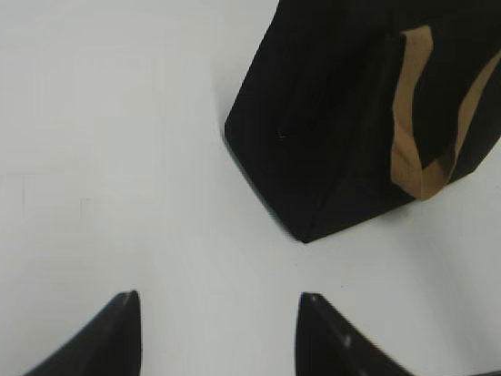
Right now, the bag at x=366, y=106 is 21.4cm from the gripper tips.
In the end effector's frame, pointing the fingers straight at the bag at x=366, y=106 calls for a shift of 9.5cm to the right and 3.2cm up.
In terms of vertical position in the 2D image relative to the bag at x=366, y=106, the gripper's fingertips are further down.
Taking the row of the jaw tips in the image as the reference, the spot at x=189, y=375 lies below it.
